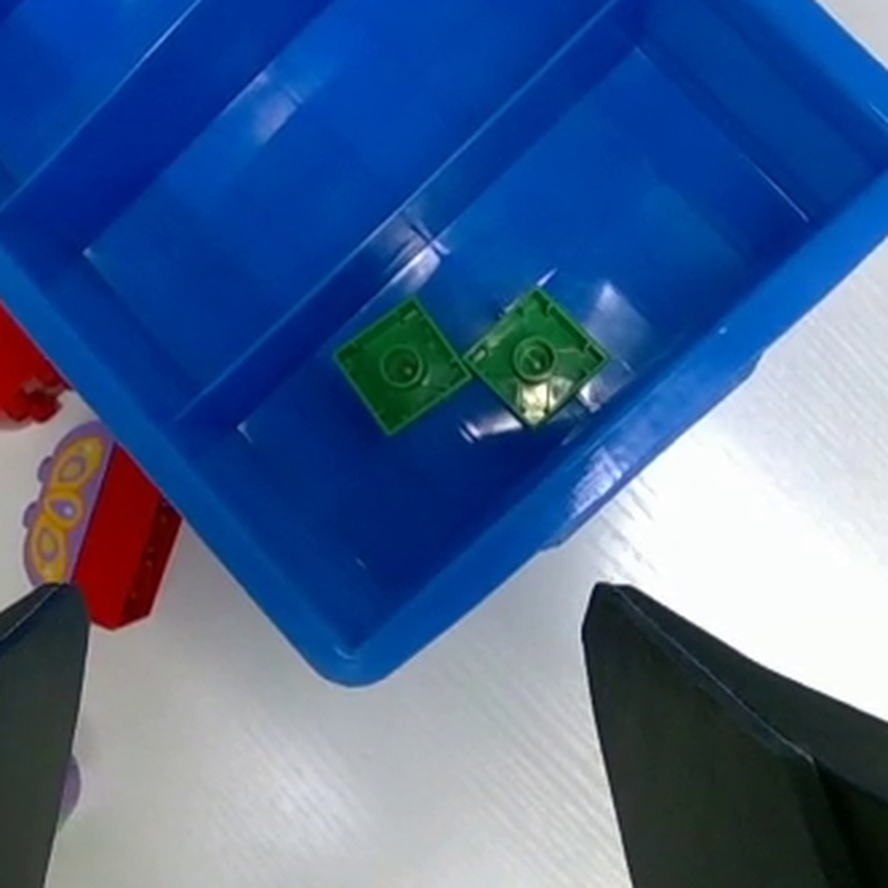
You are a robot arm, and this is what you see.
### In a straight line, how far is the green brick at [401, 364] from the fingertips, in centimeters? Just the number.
18.6

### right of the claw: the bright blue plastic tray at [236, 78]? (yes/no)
no

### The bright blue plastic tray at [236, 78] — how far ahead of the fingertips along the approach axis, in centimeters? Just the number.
23.8

